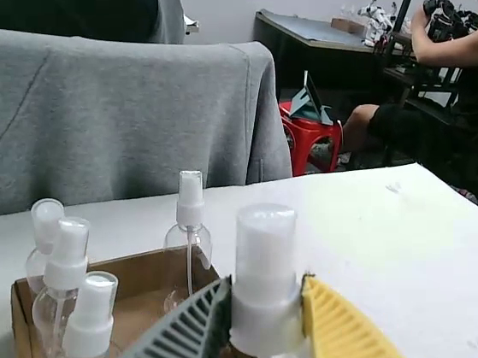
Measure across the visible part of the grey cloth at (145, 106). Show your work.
Physical span ≈ 20.4 cm
Opposite edges: (145, 44), (145, 196)
Span in pixels = 196 − 44 = 152 px
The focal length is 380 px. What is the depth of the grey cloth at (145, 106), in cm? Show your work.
Distance from the camera = focal length × physical span / span in pixels = 380 × 20.4 / 152 = 51.0 cm
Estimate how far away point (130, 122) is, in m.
0.49
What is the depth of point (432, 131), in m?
1.75
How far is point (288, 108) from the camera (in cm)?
204.6
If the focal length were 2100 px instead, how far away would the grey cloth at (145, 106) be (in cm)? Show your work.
Distance from the camera = focal length × physical span / span in pixels = 2100 × 20.4 / 152 = 281.8 cm
